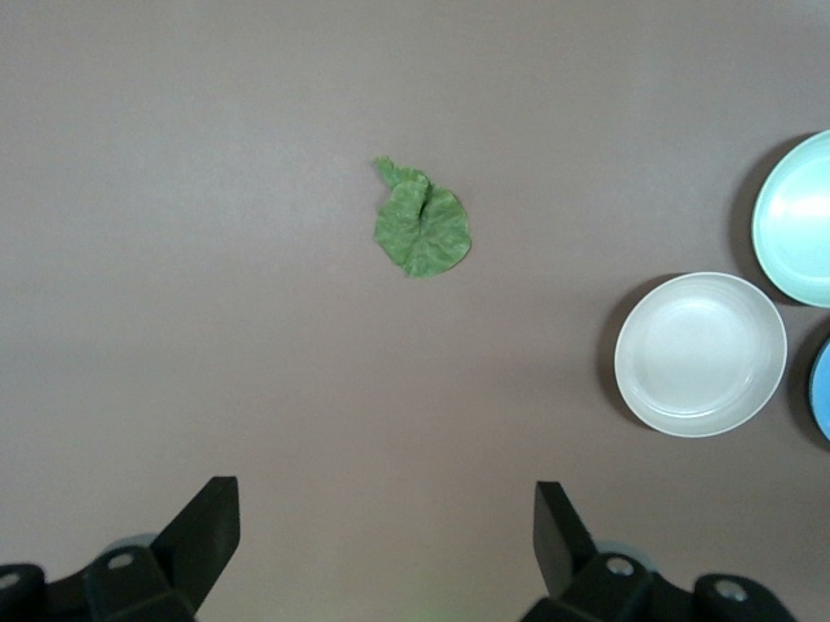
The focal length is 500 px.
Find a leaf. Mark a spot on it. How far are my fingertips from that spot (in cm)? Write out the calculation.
Where the fingertips would meet: pixel (387, 506), depth ≈ 16.4 cm
Leaf: pixel (422, 227), depth ≈ 58.7 cm
Forward = object depth - fingertip depth = 58.7 - 16.4 = 42.3 cm
Right of the fingertips ≈ 1.4 cm
Down from the fingertips ≈ -16.6 cm
Total distance = √(forward² + right² + down²) = √(42.3² + 1.4² + (-16.6)²) = 45.5 cm
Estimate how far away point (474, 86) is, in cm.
56.4
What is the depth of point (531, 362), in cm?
61.5
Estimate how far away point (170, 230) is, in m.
0.602
